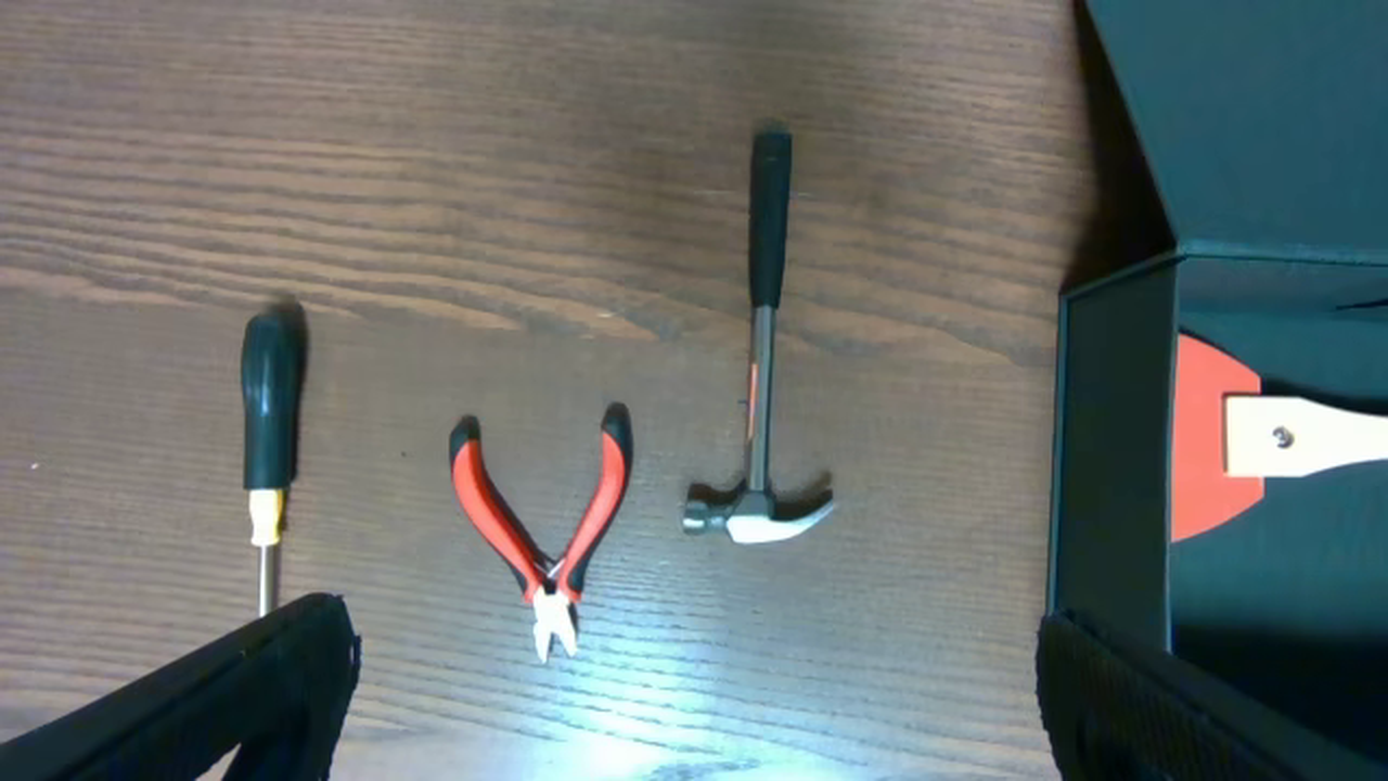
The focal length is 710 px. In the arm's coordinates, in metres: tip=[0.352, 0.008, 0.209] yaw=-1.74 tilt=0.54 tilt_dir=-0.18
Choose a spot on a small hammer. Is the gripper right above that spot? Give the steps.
Small hammer: at (740, 513)
Going straight down, the gripper lands at: (692, 509)
Error right in the image: about 0.020 m
Error up in the image: about -0.001 m
Image right, in the arm's axes = (cos(yaw), sin(yaw)) = (cos(-1.74), sin(-1.74)) = (-0.168, -0.986)
Image up, in the arm's axes = (-sin(yaw), cos(yaw)) = (0.986, -0.168)
Move = error right * image right + error up * image up = 0.020 * (-0.168, -0.986) + (-0.001) * (0.986, -0.168) = (-0.004, -0.020) m
Target = tip + move = (0.352, 0.008) + (-0.004, -0.020) = (0.348, -0.012) m
Distance to move = sqrt((-0.004)^2 + (-0.020)^2) = 0.02040 m
Lined up (within 0.02 m)? 0.02040 >= 0.02, so no
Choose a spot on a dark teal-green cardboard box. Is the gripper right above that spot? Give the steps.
Dark teal-green cardboard box: at (1250, 79)
Going straight down, the gripper lands at: (692, 509)
Error right in the image: about 0.227 m
Error up in the image: about 0.180 m
Image right, in the arm's axes = (cos(yaw), sin(yaw)) = (cos(-1.74), sin(-1.74)) = (-0.168, -0.986)
Image up, in the arm's axes = (-sin(yaw), cos(yaw)) = (0.986, -0.168)
Move = error right * image right + error up * image up = 0.227 * (-0.168, -0.986) + 0.180 * (0.986, -0.168) = (0.139, -0.254) m
Target = tip + move = (0.352, 0.008) + (0.139, -0.254) = (0.491, -0.246) m
Distance to move = sqrt(0.139^2 + (-0.254)^2) = 0.290 m
Lined up (within 0.02 m)? 0.290 >= 0.02, so no
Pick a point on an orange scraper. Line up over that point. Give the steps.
Orange scraper: at (1250, 434)
Going straight down, the gripper lands at: (692, 509)
Error right in the image: about 0.233 m
Error up in the image: about 0.035 m
Image right, in the arm's axes = (cos(yaw), sin(yaw)) = (cos(-1.74), sin(-1.74)) = (-0.168, -0.986)
Image up, in the arm's axes = (-sin(yaw), cos(yaw)) = (0.986, -0.168)
Move = error right * image right + error up * image up = 0.233 * (-0.168, -0.986) + 0.035 * (0.986, -0.168) = (-0.005, -0.236) m
Target = tip + move = (0.352, 0.008) + (-0.005, -0.236) = (0.347, -0.228) m
Distance to move = sqrt((-0.005)^2 + (-0.236)^2) = 0.236 m
Lined up before the move (within 0.02 m)? 0.236 >= 0.02, so no
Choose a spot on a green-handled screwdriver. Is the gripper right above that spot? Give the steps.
Green-handled screwdriver: at (272, 348)
Going straight down, the gripper lands at: (692, 509)
Error right in the image: about -0.182 m
Error up in the image: about 0.067 m
Image right, in the arm's axes = (cos(yaw), sin(yaw)) = (cos(-1.74), sin(-1.74)) = (-0.168, -0.986)
Image up, in the arm's axes = (-sin(yaw), cos(yaw)) = (0.986, -0.168)
Move = error right * image right + error up * image up = -0.182 * (-0.168, -0.986) + 0.067 * (0.986, -0.168) = (0.097, 0.168) m
Target = tip + move = (0.352, 0.008) + (0.097, 0.168) = (0.449, 0.176) m
Distance to move = sqrt(0.097^2 + 0.168^2) = 0.194 m
Lined up (within 0.02 m)? 0.194 >= 0.02, so no
